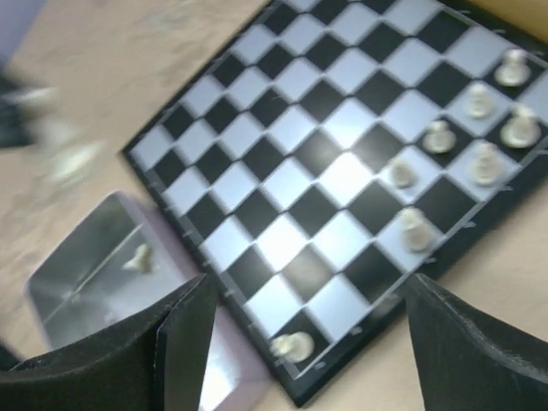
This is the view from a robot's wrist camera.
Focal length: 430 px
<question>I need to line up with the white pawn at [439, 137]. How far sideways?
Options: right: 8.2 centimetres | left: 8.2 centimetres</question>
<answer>right: 8.2 centimetres</answer>
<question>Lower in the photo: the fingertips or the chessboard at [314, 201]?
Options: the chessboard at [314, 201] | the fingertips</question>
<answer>the fingertips</answer>
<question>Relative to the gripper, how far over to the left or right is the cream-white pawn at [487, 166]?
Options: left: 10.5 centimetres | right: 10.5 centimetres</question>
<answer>right: 10.5 centimetres</answer>
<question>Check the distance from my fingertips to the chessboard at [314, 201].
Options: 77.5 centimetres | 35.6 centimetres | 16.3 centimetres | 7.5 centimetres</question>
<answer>16.3 centimetres</answer>
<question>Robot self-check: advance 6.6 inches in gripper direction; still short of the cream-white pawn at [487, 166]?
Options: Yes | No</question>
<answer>No</answer>
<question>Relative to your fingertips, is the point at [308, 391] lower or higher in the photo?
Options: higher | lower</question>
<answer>lower</answer>
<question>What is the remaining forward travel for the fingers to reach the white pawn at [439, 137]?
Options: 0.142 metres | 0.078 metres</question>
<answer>0.142 metres</answer>
